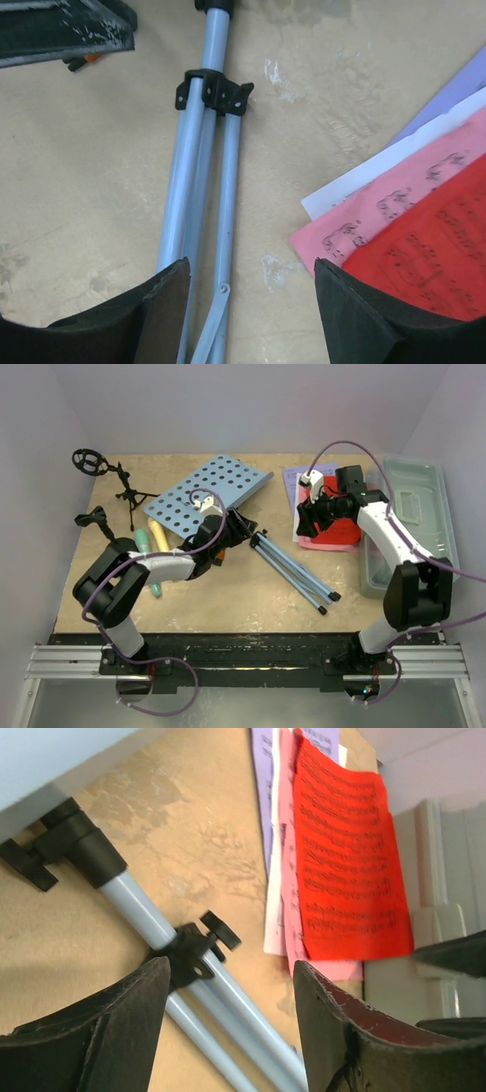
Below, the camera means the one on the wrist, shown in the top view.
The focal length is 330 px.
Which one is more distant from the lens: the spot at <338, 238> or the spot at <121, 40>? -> The spot at <338, 238> is the farther one.
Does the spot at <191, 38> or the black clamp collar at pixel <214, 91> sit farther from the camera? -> I'd go with the spot at <191, 38>.
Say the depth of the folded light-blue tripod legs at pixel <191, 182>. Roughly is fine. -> Roughly 25 centimetres.
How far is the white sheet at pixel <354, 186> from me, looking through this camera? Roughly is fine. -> It's 27 centimetres away.
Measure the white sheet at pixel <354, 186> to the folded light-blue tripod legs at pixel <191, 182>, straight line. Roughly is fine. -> About 13 centimetres apart.
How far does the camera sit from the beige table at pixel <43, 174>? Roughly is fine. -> Looks like 33 centimetres.
